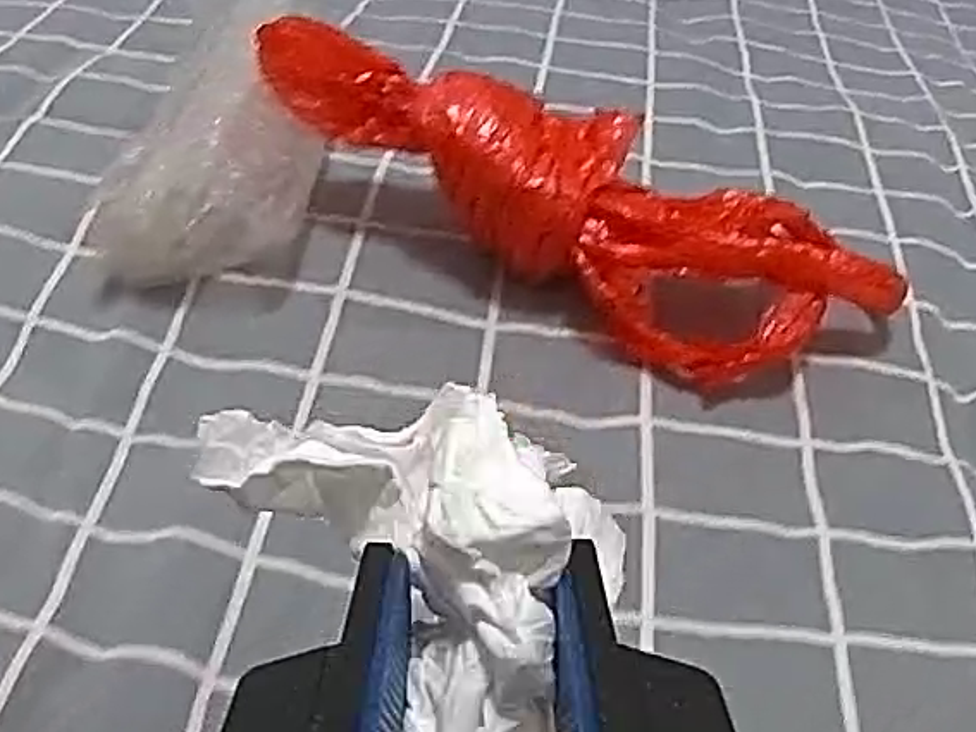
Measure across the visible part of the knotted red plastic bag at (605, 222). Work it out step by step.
Physical size: about 20.2 cm
Edges: (259, 27), (814, 340)
Apparent size = sqrt((814 - 259)^2 + (340 - 27)^2) = 637 px
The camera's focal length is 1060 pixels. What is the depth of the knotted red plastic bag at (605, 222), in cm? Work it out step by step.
Distance from the camera = focal length * physical size / apparent size = 1060 * 20.2 / 637 = 33.6 cm
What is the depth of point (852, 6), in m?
0.617
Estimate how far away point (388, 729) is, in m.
0.089
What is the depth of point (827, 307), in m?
0.353
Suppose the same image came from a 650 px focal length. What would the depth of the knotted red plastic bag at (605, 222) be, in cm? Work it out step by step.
Distance from the camera = focal length * physical size / apparent size = 650 * 20.2 / 637 = 20.6 cm
